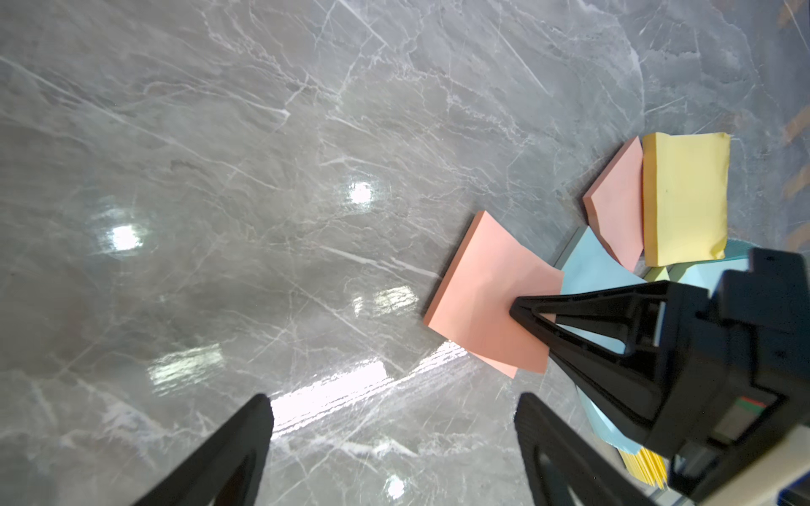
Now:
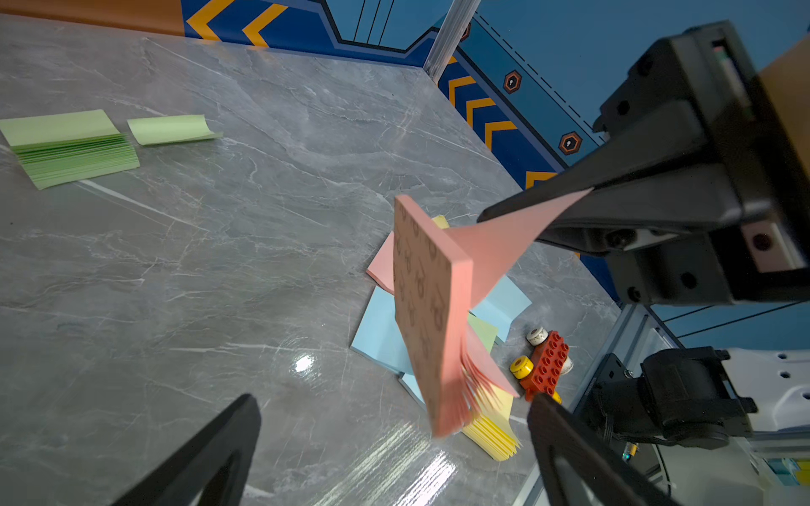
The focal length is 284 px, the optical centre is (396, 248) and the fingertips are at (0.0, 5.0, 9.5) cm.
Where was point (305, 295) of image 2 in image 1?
[496, 211]
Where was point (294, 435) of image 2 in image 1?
[448, 398]
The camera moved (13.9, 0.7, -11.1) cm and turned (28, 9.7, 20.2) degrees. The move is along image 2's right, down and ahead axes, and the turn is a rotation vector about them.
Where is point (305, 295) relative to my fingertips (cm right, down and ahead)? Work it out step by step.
Same point in image 1: (496, 211)
Lens distortion: small
Corrected for the turn = (496, 211) rotated by (-28, -9.7, -20.2) degrees = (453, 326)
Parallax in x = 453 - 305 = 148 px
Pixels from centre = 453 - 396 = 57 px
Depth = (focal length * move right - pixels from centre * move ahead) / parallax = (284 * 13.9 - 57 * (-11.1)) / 148 = (3947.6 - (-632.7)) / 148 = 4580.3 / 148 = 30.9 cm
Right of the camera ≈ -9.8 cm
Down from the camera ≈ 4.8 cm
Offset = (right, down, depth) - fingertips = (-9.8, 4.8, 30.9) - (0.0, 5.0, 9.5) = (-9.8, -0.2, 21.4) cm
Between the fingers? no
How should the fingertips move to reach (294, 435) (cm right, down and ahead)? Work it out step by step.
Same point in image 1: (448, 398)
Lens distortion: small
Corrected for the turn = (448, 398) rotated by (-28, -9.7, -20.2) degrees = (516, 606)
Parallax in x = 516 - 294 = 222 px
Pixels from centre = 516 - 396 = 120 px
Depth = (focal length * move right - pixels from centre * move ahead) / parallax = (284 * 13.9 - 120 * (-11.1)) / 222 = (3947.6 - (-1332)) / 222 = 5279.6 / 222 = 23.8 cm
Right of the camera ≈ -8.5 cm
Down from the camera ≈ 14.7 cm
Offset = (right, down, depth) - fingertips = (-8.5, 14.7, 23.8) - (0.0, 5.0, 9.5) = (-8.5, 9.7, 14.3) cm
Between the fingers? no
